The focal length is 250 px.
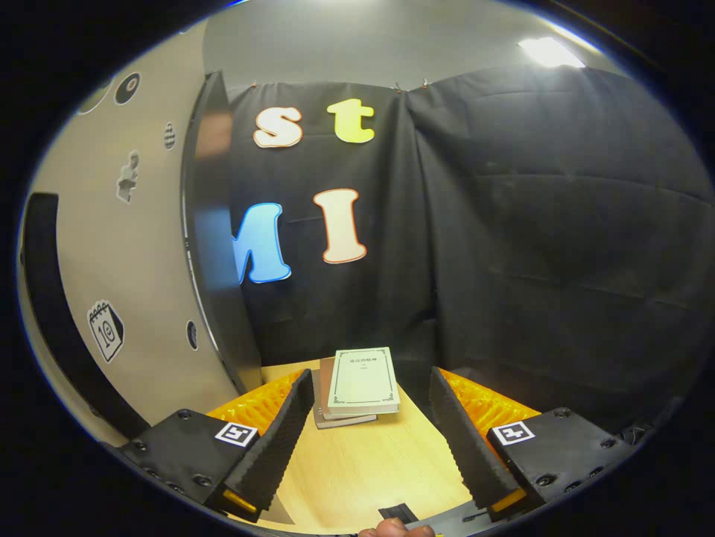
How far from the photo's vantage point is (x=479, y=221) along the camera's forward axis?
72.3 centimetres

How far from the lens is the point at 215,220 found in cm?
41.2

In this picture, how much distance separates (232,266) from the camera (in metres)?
0.53

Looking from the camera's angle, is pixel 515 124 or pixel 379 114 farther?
pixel 379 114

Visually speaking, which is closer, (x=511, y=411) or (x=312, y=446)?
(x=511, y=411)

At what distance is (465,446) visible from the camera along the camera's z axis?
6.5 centimetres

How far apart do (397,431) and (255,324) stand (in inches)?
23.55

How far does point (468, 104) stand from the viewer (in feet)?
2.10

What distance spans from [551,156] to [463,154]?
333mm

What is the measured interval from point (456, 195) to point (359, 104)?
2.131ft

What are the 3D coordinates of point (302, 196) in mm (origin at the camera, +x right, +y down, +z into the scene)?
(-198, -288, 793)

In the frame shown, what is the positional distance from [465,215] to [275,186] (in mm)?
674

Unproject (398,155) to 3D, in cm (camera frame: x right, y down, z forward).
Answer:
(16.0, -51.7, 85.0)

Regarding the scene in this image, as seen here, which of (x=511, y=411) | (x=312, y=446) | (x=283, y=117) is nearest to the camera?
(x=511, y=411)

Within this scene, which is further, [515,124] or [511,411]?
[515,124]

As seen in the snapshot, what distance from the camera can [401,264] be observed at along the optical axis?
2.955ft

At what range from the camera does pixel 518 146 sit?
21.57 inches

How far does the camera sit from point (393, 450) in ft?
1.28

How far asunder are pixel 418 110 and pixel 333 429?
4.447 feet

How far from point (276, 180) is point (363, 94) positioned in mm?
651

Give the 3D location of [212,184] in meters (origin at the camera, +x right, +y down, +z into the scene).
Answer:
(-0.290, -0.190, 0.384)

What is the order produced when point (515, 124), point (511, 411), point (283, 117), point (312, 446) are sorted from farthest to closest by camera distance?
point (283, 117) > point (515, 124) > point (312, 446) > point (511, 411)

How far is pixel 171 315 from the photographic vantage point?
213 mm
